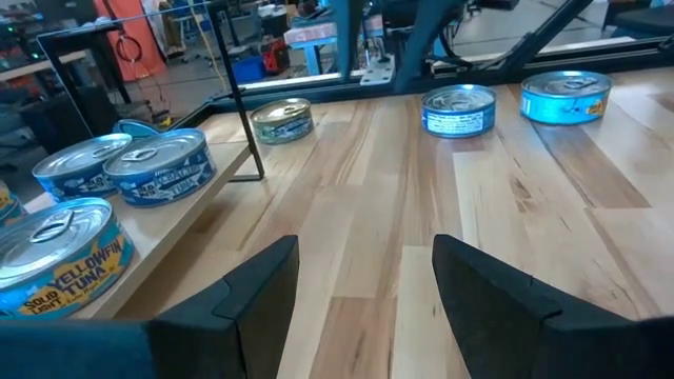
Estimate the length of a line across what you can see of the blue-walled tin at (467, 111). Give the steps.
Real size ≈ 8.0 cm
Edges: (422, 111), (495, 111)
Size in pixels = 495 − 422 = 73 px
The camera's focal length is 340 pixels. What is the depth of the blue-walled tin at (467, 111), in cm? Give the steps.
Distance = focal length × real size ÷ size in pixels = 340 × 8.0 ÷ 73 = 37.3 cm
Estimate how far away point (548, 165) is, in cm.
31.1
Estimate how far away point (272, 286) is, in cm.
7.6
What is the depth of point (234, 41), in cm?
518.4
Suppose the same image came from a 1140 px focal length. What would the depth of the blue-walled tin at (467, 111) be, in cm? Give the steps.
Distance = focal length × real size ÷ size in pixels = 1140 × 8.0 ÷ 73 = 124.9 cm
